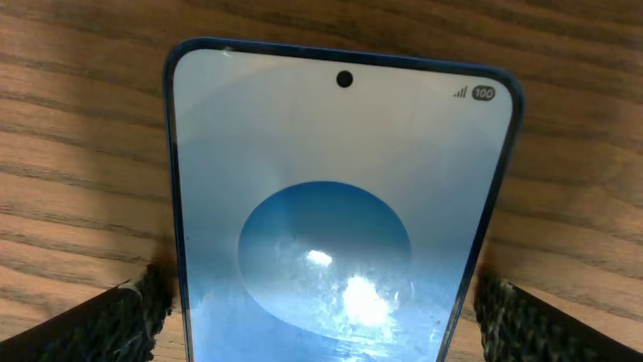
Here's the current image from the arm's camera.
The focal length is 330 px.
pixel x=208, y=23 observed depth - 0.071 metres
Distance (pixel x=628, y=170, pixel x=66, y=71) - 0.138 metres
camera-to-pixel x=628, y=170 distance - 0.081 metres
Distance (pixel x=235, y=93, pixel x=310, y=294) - 0.056 metres
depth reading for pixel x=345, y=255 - 0.086 metres
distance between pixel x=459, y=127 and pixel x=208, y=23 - 0.061 metres
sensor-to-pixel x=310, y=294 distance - 0.090 metres
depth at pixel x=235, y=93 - 0.072 metres
